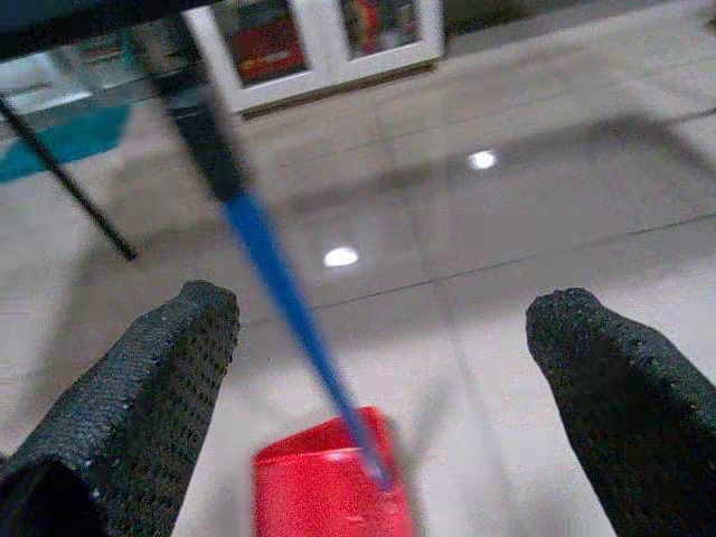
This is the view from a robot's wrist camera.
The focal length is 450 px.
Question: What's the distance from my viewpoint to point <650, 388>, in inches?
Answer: 2.6 inches

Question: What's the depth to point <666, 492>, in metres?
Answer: 0.065 metres

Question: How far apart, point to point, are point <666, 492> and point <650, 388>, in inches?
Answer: 0.6 inches

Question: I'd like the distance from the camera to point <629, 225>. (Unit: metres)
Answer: 0.905 metres

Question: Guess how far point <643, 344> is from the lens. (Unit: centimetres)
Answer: 7.3 centimetres

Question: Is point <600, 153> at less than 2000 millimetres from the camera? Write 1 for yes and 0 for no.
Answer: 1

